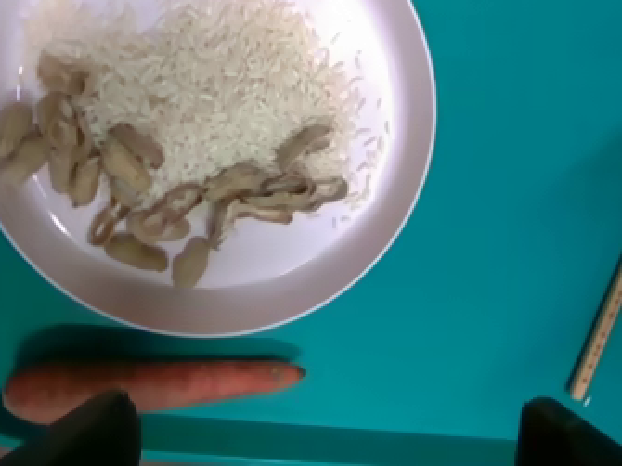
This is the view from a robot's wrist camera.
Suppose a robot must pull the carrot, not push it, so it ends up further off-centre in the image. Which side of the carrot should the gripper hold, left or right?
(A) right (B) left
(B)
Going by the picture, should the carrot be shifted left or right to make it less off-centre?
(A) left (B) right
(B)
